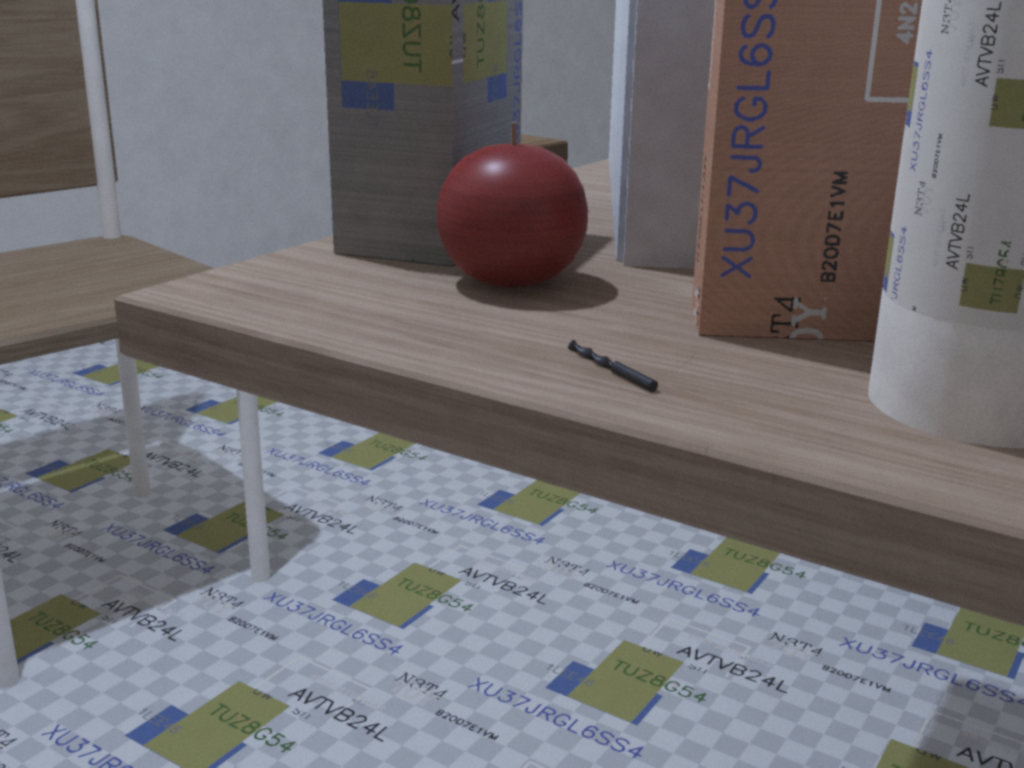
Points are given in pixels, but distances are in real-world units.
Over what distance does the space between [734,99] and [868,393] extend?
125mm

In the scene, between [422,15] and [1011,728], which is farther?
[1011,728]

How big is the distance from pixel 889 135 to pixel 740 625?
1.255 metres

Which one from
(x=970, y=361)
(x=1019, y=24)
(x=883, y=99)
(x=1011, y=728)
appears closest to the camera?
(x=1019, y=24)

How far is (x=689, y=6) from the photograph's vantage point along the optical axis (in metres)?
0.525

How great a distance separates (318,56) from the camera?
10.248 feet

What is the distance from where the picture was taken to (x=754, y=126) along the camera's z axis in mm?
436

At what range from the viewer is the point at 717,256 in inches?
17.94

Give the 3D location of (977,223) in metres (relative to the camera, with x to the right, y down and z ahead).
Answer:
(0.145, -0.050, 0.347)

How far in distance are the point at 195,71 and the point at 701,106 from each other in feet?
8.526

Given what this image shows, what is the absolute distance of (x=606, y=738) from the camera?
1360mm

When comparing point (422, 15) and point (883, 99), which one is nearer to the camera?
point (883, 99)

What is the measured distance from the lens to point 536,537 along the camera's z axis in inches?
71.89

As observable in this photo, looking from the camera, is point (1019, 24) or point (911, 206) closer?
point (1019, 24)

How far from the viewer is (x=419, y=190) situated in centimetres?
55.7

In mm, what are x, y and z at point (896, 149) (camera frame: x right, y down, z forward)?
(150, -92, 435)

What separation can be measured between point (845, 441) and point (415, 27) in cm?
29.3

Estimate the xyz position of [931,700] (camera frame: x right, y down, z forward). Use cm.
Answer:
(54.2, 40.9, 143.9)

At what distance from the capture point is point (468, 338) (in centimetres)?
46.2

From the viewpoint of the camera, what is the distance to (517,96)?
621mm

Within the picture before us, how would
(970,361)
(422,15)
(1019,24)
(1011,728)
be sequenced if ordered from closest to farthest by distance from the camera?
(1019,24), (970,361), (422,15), (1011,728)

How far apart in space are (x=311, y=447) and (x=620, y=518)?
63.2cm

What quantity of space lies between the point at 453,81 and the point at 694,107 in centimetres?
11.7
